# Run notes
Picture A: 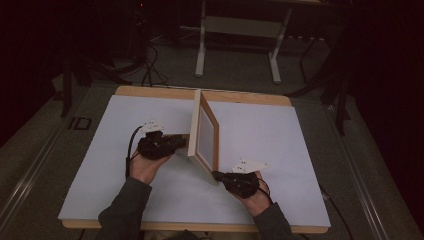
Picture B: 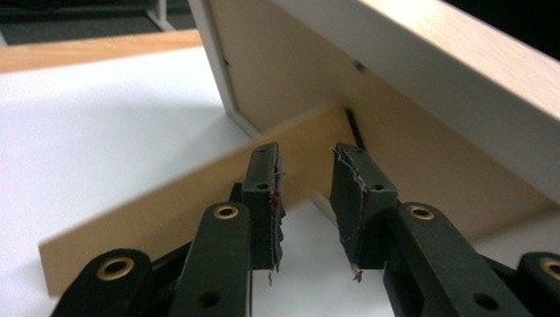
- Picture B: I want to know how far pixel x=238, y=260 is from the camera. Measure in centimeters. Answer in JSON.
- {"answer_cm": 5.7}
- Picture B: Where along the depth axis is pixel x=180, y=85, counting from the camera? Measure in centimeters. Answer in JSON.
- {"answer_cm": 33.5}
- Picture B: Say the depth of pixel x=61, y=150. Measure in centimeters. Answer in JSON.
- {"answer_cm": 23.5}
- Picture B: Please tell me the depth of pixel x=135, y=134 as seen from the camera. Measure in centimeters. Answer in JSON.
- {"answer_cm": 26.7}
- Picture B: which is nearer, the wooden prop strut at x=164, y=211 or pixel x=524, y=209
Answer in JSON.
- {"answer": "pixel x=524, y=209"}
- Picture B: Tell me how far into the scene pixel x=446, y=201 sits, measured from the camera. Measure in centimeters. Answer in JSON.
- {"answer_cm": 14.5}
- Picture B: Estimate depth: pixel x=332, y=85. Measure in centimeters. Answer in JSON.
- {"answer_cm": 16.7}
